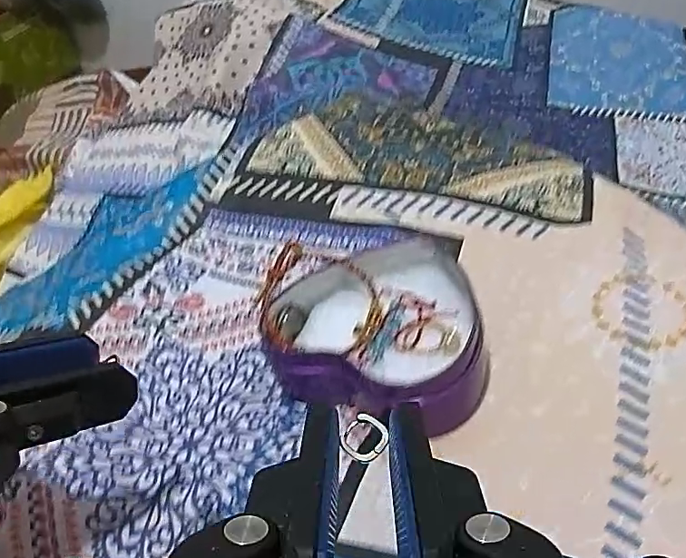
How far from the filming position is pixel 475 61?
68.1 centimetres

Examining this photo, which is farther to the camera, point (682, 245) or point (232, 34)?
point (232, 34)

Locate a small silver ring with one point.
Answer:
(363,439)

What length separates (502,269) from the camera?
297 millimetres

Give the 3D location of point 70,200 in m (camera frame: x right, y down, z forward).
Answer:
(-0.316, -0.091, 0.593)

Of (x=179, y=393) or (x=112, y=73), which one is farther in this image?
(x=112, y=73)

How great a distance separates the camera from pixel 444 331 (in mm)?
241

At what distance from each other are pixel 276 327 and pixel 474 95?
0.481 meters

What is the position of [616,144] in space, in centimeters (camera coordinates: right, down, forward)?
(29.4, -14.5, 54.2)

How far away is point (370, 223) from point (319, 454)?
0.248m

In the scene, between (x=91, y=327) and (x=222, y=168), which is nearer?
(x=91, y=327)

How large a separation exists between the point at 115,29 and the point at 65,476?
177.7 cm

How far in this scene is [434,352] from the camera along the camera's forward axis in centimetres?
22.8

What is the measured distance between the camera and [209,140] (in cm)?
56.4

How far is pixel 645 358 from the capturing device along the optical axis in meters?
0.222

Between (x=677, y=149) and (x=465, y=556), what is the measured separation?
595 millimetres

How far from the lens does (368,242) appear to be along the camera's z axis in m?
0.328

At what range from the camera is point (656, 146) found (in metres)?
0.529
